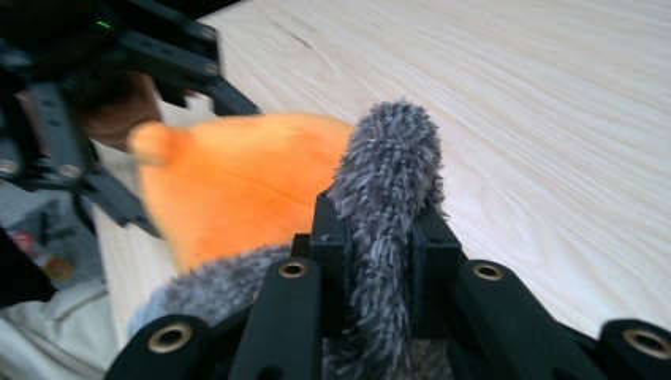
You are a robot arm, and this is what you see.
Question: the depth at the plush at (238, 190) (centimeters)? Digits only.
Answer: 13.1

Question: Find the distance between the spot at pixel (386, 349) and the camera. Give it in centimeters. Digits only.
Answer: 7.1

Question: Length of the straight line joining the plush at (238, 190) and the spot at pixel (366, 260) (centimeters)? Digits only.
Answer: 7.0

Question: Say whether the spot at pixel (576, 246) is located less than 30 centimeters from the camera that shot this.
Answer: Yes

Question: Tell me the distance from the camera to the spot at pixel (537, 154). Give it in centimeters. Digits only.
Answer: 24.8

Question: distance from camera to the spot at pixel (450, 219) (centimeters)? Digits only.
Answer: 22.7

